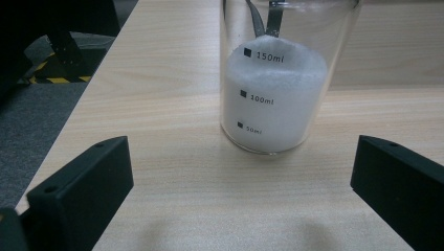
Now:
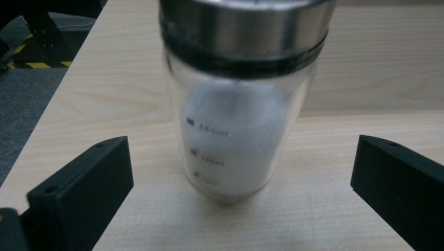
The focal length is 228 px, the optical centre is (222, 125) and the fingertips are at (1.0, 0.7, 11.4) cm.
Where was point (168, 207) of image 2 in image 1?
[208, 162]
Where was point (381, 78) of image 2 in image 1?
[405, 58]
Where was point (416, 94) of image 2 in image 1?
[441, 71]
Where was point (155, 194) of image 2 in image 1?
[195, 151]
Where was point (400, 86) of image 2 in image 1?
[424, 64]
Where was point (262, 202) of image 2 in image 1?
[299, 158]
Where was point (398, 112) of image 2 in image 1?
[425, 86]
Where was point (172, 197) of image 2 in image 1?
[211, 153]
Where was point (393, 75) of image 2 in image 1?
[416, 55]
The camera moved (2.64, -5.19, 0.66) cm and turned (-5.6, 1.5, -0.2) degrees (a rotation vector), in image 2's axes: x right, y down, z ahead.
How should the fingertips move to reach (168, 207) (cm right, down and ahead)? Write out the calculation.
Same point in image 1: (208, 162)
Lens distortion: small
With the camera's turn undone = (208, 162) rotated by (5.6, -1.5, 0.2) degrees = (202, 139)
Shift in y = 139 − 207 = -68 px
Pixels from centre = 139 − 125 = 14 px
Depth = (focal length × move down − pixels from centre × move ahead) ÷ shift = (228 × (-5.19) − 14 × 0.66) ÷ (-68) = (-1183.32 − 9.24) ÷ (-68) = -1192.56 ÷ (-68) = 17.5 cm
Right of the camera = (x − centre x) × depth ÷ focal length = (168 − 222) × 17.5 ÷ 228 = -4.1 cm
Down from the camera = (y − centre y) × depth ÷ focal length = (207 − 125) × 17.5 ÷ 228 = 6.3 cm
Offset = (right, down, depth) − fingertips = (-4.1, 6.3, 17.5) − (1.0, 0.7, 11.4) = (-5.1, 5.6, 6.1) cm
Between the fingers? no
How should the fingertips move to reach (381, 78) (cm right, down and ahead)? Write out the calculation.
Same point in image 1: (405, 58)
Lens distortion: small
With the camera's turn undone = (405, 58) rotated by (5.6, -1.5, 0.2) degrees = (402, 35)
Shift in y = 35 − 78 = -43 px
Pixels from centre = 35 − 125 = -90 px
Depth = (focal length × move down − pixels from centre × move ahead) ÷ shift = (228 × (-5.19) − (-90) × 0.66) ÷ (-43) = (-1183.32 − (-59.4)) ÷ (-43) = -1123.92 ÷ (-43) = 26.1 cm
Right of the camera ≈ 18.5 cm
Down from the camera ≈ -5.4 cm
Offset = (right, down, depth) − fingertips = (18.5, -5.4, 26.1) − (1.0, 0.7, 11.4) = (17.5, -6.1, 14.7) cm
Between the fingers? no
